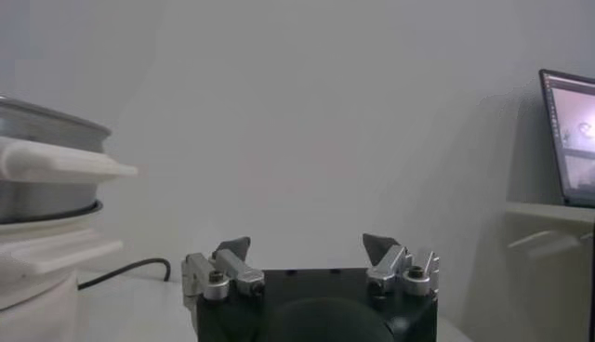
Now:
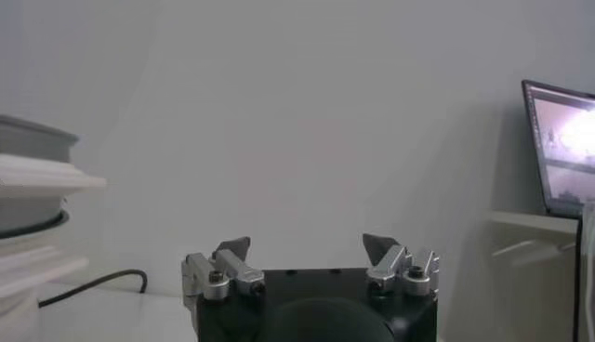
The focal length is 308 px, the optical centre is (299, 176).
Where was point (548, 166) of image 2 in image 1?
[567, 157]
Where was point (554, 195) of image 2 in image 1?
[573, 185]
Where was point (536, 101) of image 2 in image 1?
[555, 91]
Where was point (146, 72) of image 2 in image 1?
[166, 70]
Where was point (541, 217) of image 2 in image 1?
[559, 208]
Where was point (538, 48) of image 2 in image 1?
[557, 36]
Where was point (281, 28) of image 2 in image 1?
[295, 24]
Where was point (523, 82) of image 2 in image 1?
[541, 71]
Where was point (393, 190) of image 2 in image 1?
[407, 182]
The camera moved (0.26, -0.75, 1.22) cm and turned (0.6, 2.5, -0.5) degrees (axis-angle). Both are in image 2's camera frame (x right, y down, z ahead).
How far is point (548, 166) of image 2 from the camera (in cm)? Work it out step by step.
In image 1: (567, 157)
Lens distortion: small
Corrected for the turn = (567, 157) rotated by (-0.6, -2.5, 0.5) degrees = (544, 163)
Parallax in x = 544 - 548 = -4 px, too small to triangulate
Depth ≈ 52.1 cm
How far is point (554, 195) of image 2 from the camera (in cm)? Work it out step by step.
In image 1: (573, 185)
Lens distortion: small
Corrected for the turn = (573, 185) rotated by (-0.6, -2.5, 0.5) degrees = (550, 190)
Parallax in y = 190 - 195 = -5 px, too small to triangulate
Depth ≈ 50.0 cm
